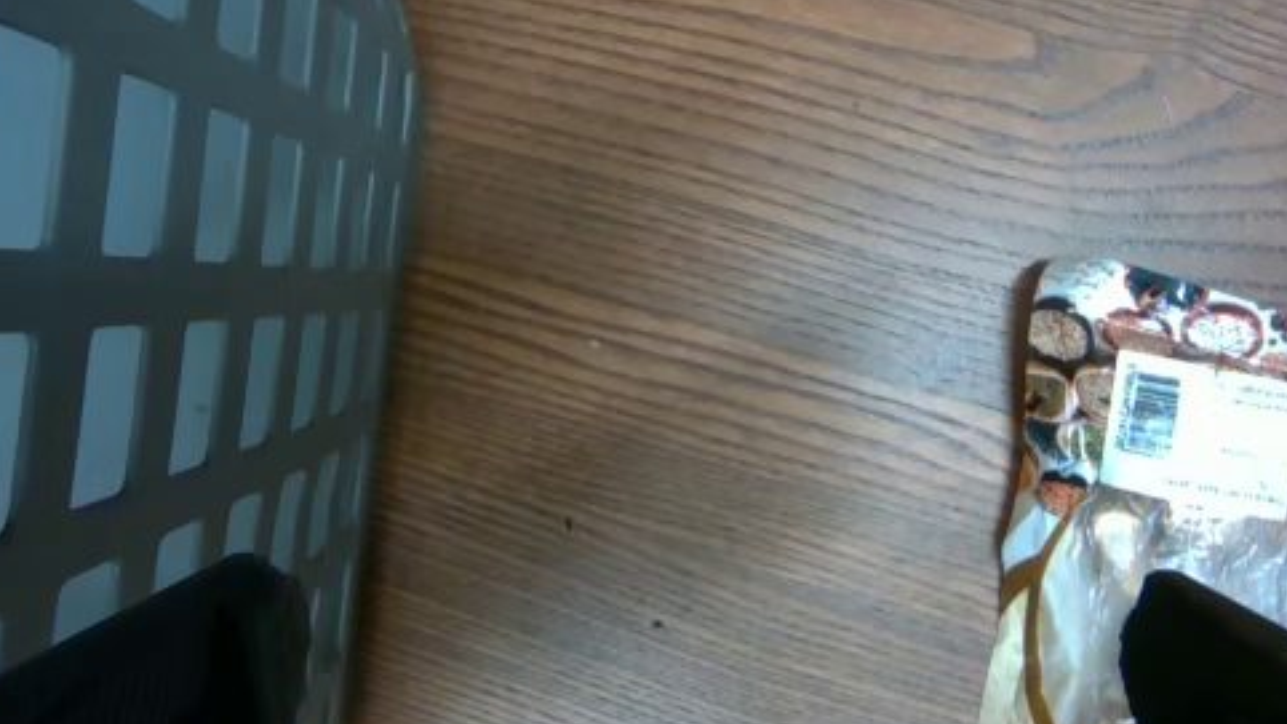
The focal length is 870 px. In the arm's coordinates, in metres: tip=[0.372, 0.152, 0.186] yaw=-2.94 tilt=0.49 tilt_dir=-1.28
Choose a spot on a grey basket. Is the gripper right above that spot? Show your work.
Grey basket: pixel (182, 460)
Going straight down, the gripper lands at: (733, 420)
Error right in the picture ≈ -0.098 m
Error up in the picture ≈ 0.007 m, after correcting for the viewing angle (in raw pixels, the point is below the landing spot)
Picture right, in the arm's axes = (cos(yaw), sin(yaw)) = (cos(-2.94), sin(-2.94)) = (-0.980, -0.200)
Picture up, in the arm's axes = (-sin(yaw), cos(yaw)) = (0.200, -0.980)
Move = error right * picture right + error up * picture up = -0.098 * (-0.980, -0.200) + 0.007 * (0.200, -0.980) = (0.097, 0.013) m
Target = tip + move = (0.372, 0.152) + (0.097, 0.013) = (0.469, 0.165) m
Distance to move = sqrt(0.097^2 + 0.013^2) = 0.098 m
Lined up (within 0.02 m)? 0.098 >= 0.02, so no
